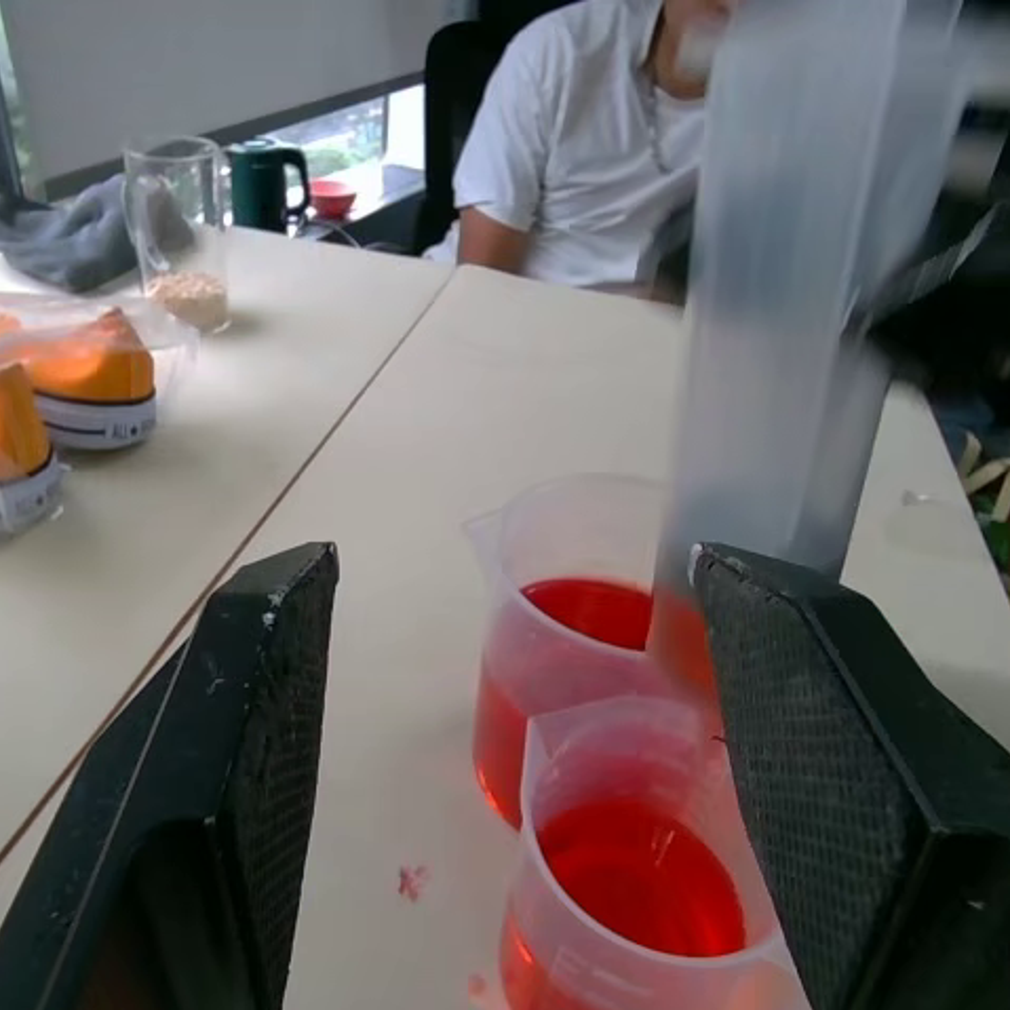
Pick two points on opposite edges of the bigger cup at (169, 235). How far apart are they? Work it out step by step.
Real size ≈ 6.5 cm
Opposite edges: (131, 235), (226, 235)
Size in pixels = 226 - 131 = 95 px
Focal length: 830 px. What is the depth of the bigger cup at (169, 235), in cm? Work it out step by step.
Depth = focal length · real size / size in pixels = 830 · 6.5 / 95 = 56.8 cm
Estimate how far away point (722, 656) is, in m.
0.094
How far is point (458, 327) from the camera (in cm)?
64.3
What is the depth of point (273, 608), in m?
0.075
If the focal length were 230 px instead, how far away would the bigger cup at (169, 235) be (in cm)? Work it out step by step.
Depth = focal length · real size / size in pixels = 230 · 6.5 / 95 = 15.7 cm
